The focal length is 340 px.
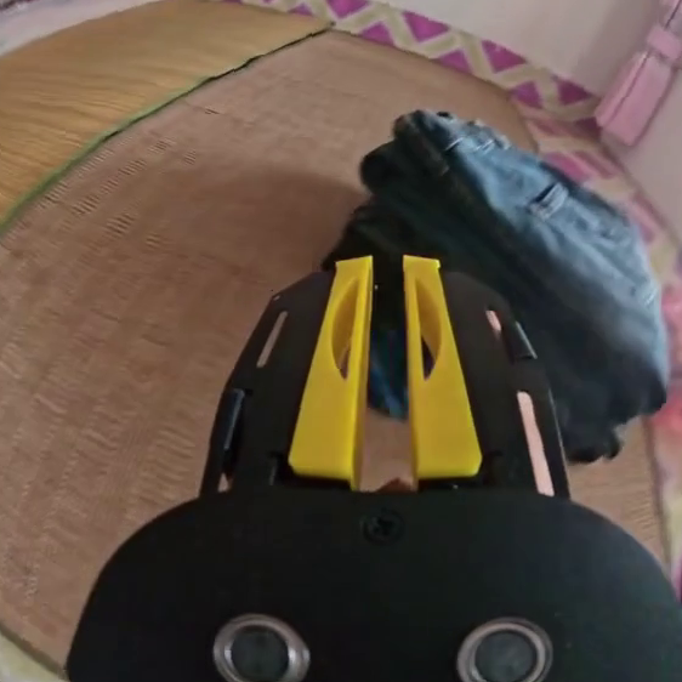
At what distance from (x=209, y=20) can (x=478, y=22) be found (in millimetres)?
1441

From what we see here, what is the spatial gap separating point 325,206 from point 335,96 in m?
0.56

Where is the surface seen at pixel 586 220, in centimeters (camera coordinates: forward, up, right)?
(34.0, 14.0, 30.6)

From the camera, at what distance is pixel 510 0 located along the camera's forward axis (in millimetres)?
1086

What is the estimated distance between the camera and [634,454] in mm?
443

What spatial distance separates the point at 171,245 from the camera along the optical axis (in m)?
0.48

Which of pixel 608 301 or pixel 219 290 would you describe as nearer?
pixel 608 301

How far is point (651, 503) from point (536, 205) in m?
0.53

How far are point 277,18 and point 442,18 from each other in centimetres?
91.9

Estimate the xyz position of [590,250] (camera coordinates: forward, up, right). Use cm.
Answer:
(31.7, 9.3, 28.3)

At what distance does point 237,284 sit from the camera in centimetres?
47.9

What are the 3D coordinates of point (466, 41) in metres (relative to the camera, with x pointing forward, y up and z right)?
(1.337, 1.628, 0.651)

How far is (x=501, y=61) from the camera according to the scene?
136.0cm

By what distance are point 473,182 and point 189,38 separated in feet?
4.57

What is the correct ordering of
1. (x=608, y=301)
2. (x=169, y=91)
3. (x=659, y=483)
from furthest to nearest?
(x=169, y=91)
(x=659, y=483)
(x=608, y=301)

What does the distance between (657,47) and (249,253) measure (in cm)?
223.2

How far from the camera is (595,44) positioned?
3.601ft

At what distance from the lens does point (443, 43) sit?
1379 mm

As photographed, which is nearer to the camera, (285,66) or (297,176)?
(297,176)

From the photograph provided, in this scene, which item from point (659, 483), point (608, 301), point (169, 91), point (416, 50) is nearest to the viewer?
point (608, 301)

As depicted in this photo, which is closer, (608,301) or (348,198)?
(608,301)

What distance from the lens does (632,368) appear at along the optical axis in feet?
0.98

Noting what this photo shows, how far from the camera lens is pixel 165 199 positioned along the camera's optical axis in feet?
1.72
